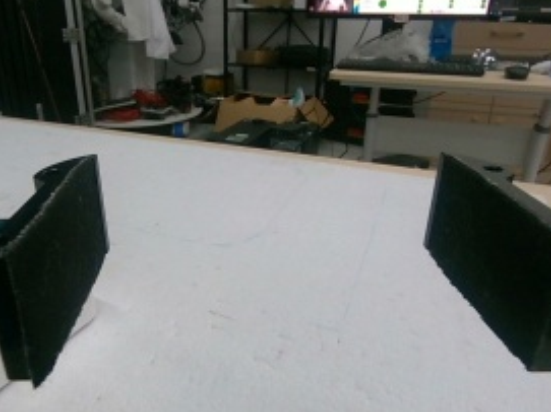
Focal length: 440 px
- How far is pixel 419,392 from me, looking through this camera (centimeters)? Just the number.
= 19
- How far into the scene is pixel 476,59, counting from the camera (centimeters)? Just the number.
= 151
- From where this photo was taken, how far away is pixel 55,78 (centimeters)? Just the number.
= 229
